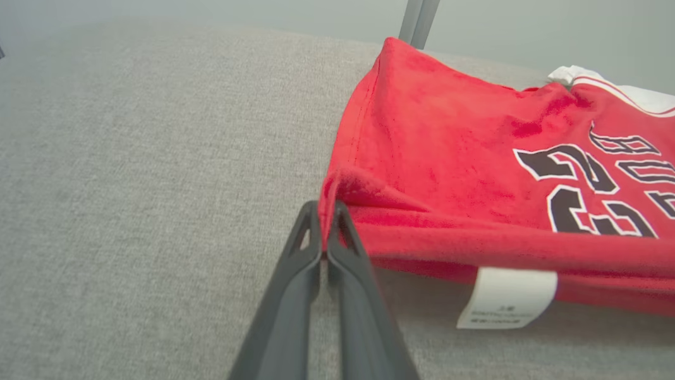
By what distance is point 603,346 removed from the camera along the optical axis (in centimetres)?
15.3

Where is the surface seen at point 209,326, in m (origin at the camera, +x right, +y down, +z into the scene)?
(-0.056, 0.060, 0.130)

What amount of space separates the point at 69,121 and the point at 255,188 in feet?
0.491

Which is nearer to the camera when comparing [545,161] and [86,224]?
[86,224]

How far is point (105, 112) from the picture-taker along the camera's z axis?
0.690 feet

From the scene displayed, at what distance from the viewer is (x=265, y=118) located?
22.8 cm

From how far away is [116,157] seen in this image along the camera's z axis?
181 millimetres

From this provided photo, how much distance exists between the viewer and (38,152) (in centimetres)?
17.5

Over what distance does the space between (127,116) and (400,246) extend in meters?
0.211

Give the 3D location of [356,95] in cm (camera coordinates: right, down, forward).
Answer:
(1.6, -8.0, 26.0)

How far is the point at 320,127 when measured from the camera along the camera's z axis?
0.231 meters

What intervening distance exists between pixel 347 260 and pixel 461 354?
0.327ft

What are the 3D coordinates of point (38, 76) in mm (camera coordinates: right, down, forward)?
(-261, -100, 241)

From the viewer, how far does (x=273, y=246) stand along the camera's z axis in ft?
0.519

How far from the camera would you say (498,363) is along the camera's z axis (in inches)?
5.57

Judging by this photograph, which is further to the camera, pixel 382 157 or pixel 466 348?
pixel 382 157

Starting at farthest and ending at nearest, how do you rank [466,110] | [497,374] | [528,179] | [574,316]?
[466,110]
[528,179]
[574,316]
[497,374]

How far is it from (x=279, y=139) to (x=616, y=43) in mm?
914

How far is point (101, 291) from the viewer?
0.130m

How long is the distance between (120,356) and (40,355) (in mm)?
33

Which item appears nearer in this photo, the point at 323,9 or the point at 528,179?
the point at 528,179

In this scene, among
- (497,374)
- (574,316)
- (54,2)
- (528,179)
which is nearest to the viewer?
(497,374)

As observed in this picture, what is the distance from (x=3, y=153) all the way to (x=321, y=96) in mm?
225
